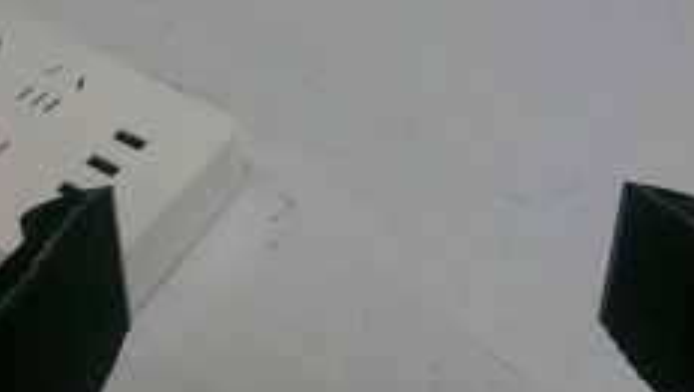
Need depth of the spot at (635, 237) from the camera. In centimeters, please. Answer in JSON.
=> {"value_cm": 10}
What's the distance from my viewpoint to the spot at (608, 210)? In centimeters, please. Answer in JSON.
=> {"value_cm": 26}
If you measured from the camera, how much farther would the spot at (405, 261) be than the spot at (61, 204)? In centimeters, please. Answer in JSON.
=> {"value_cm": 14}
